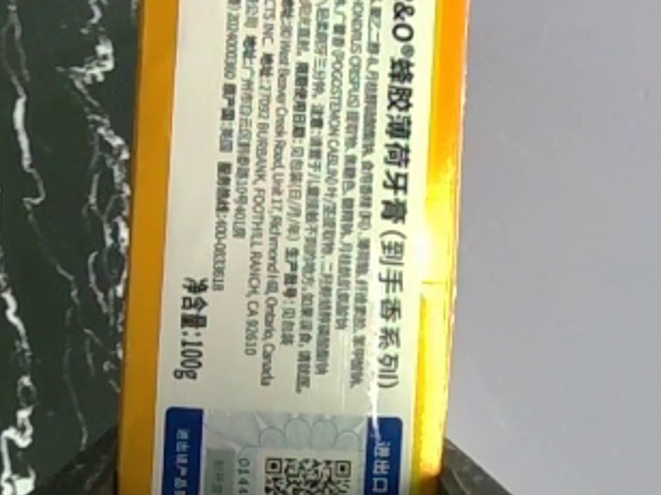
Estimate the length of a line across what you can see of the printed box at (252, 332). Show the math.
Real span ≈ 4.5 cm
Opposite edges: (126, 326), (451, 344)
Apparent span = √((451 - 126)² + (344 - 326)²) = 325 px
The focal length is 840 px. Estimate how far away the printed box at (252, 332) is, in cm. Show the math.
Distance from the camera = focal length · real span / apparent span = 840 · 4.5 / 325 = 11.6 cm
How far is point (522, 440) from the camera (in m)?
0.761
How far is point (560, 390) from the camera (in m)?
0.747
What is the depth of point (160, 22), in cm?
11.4
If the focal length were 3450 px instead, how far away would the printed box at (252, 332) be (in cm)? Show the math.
Distance from the camera = focal length · real span / apparent span = 3450 · 4.5 / 325 = 47.8 cm
